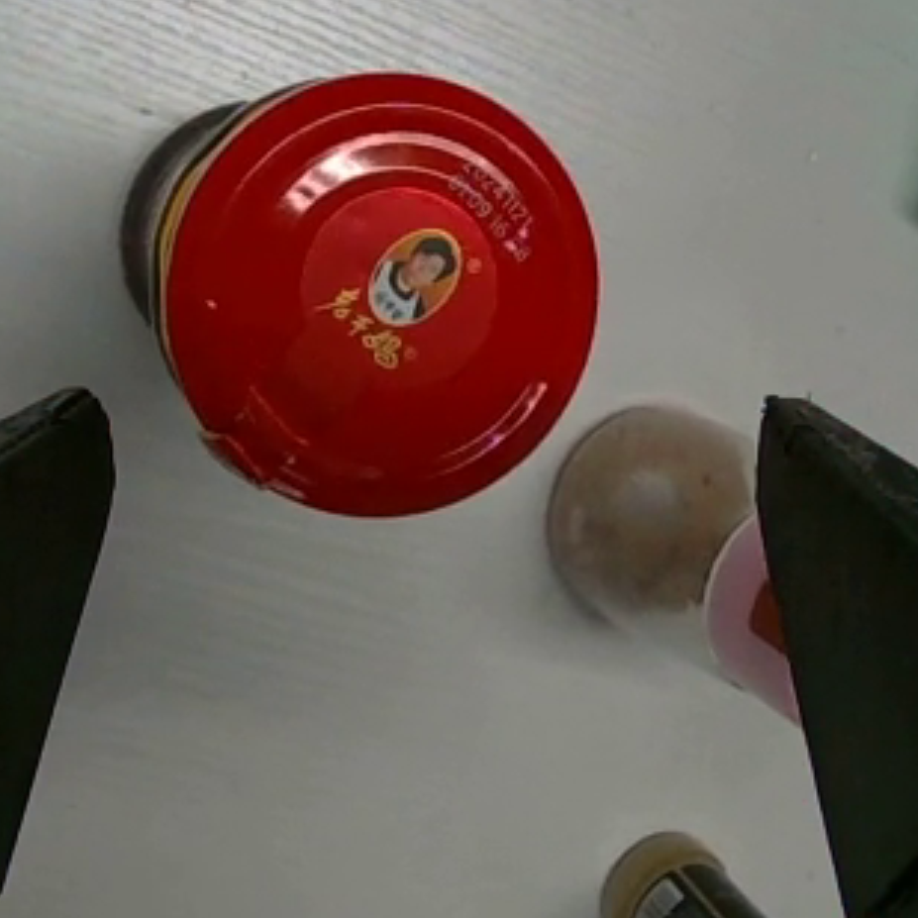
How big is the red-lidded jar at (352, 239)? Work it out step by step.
True size ≈ 6.6 cm
Opposite edges: (277, 93), (480, 490)
Apparent size = √((480 − 277)² + (490 − 93)²) = 446 px
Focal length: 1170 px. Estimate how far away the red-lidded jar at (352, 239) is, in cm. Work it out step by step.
Depth = focal length × true size ÷ apparent size = 1170 × 6.6 ÷ 446 = 17.3 cm
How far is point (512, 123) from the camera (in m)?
0.173
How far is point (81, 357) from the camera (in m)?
0.285
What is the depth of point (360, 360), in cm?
16.7
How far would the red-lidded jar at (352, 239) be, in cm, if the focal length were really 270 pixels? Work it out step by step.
Depth = focal length × true size ÷ apparent size = 270 × 6.6 ÷ 446 = 4.0 cm
